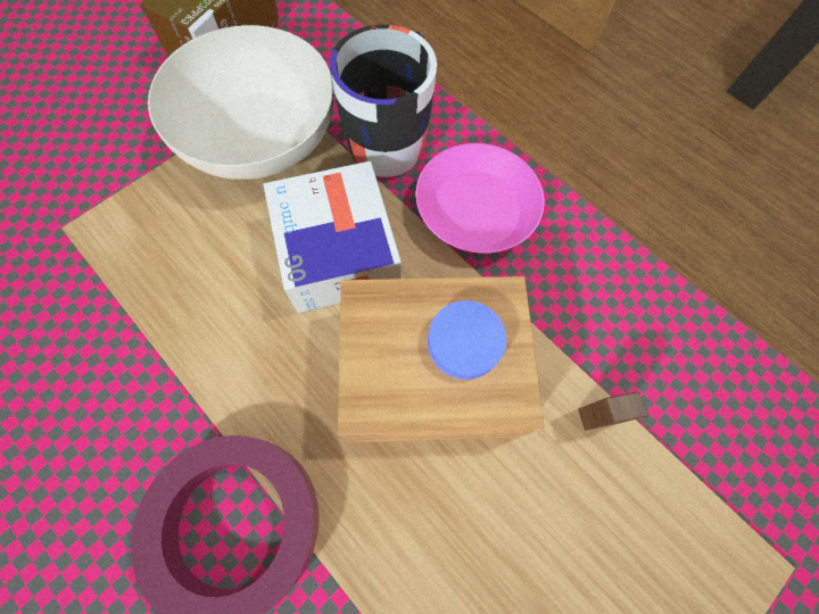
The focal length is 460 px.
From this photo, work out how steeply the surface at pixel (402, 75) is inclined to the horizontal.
87 degrees.

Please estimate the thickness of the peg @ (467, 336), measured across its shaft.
0.05m.

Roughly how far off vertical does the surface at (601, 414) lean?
0 degrees.

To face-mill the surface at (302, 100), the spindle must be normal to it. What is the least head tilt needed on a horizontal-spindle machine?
57 degrees.

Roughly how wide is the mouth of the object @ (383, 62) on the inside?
0.07m.

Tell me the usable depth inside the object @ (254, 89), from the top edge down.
0.04m.

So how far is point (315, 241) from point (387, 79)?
0.17m.

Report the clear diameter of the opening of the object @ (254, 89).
0.15m.

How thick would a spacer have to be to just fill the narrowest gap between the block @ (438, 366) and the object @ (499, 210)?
0.04m.

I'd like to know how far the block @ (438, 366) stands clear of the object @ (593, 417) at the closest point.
0.05m.

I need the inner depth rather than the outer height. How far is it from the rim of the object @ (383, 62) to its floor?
0.09m.

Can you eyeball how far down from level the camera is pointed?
69 degrees.

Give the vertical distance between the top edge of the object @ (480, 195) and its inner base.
0.02m.

